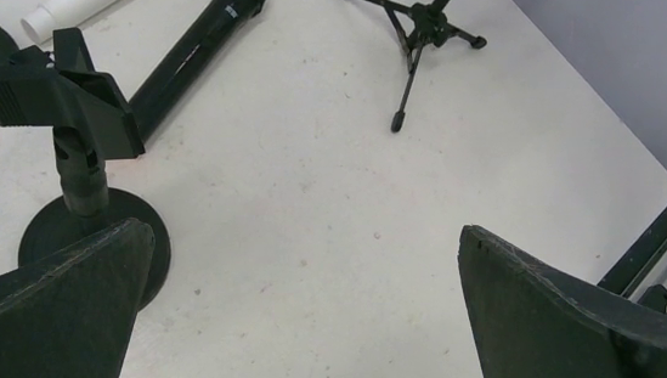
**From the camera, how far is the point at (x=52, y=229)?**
~39.4cm

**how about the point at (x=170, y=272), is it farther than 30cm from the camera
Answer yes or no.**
yes

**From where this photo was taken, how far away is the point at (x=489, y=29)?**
~68.1cm

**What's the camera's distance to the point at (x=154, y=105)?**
~44.9cm

